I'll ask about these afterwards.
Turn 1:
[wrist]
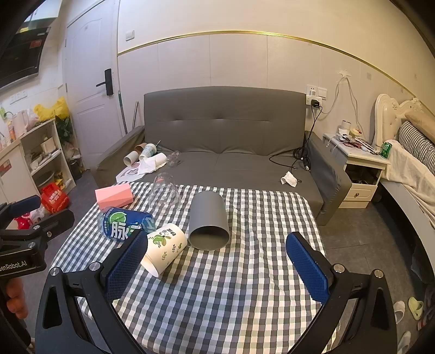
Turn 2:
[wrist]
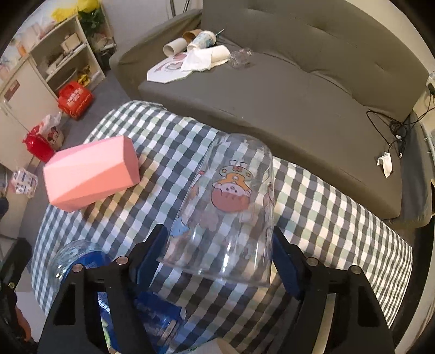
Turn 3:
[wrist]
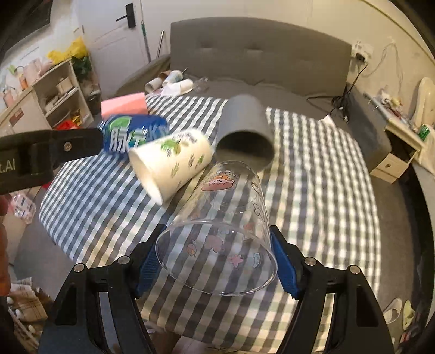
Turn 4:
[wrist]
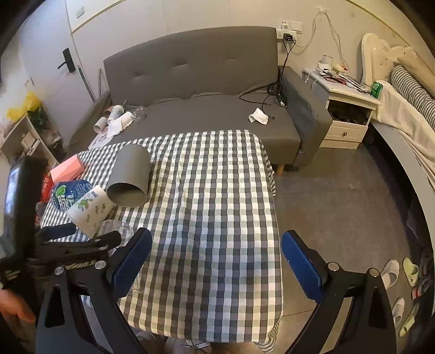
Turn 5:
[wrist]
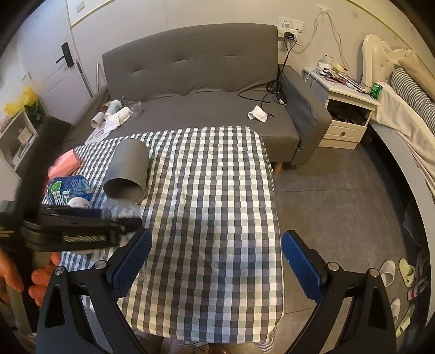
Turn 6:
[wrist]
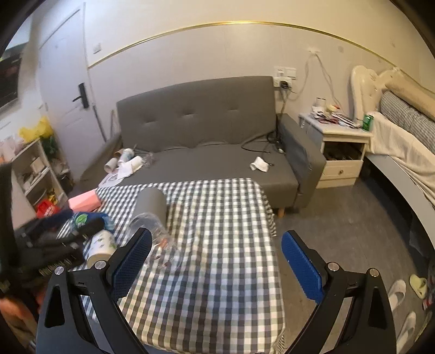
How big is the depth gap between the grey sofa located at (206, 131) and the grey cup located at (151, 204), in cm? 77.0cm
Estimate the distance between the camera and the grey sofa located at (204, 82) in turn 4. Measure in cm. 87.9cm
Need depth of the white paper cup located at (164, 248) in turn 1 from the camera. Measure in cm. 23.2cm
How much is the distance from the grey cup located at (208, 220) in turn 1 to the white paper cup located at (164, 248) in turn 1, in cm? 8.4cm
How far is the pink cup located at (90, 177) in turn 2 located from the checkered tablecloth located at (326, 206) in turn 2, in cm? 22.0cm
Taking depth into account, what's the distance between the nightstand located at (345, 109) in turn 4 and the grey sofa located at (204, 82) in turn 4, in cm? 107.3cm
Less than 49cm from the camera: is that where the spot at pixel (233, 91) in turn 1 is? no
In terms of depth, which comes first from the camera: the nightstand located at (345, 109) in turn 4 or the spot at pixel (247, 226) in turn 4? the spot at pixel (247, 226) in turn 4
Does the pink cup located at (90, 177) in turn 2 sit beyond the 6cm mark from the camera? yes
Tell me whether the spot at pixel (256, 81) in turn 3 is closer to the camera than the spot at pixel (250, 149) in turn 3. no
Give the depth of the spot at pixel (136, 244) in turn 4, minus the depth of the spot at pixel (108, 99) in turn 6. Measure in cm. -96.9cm
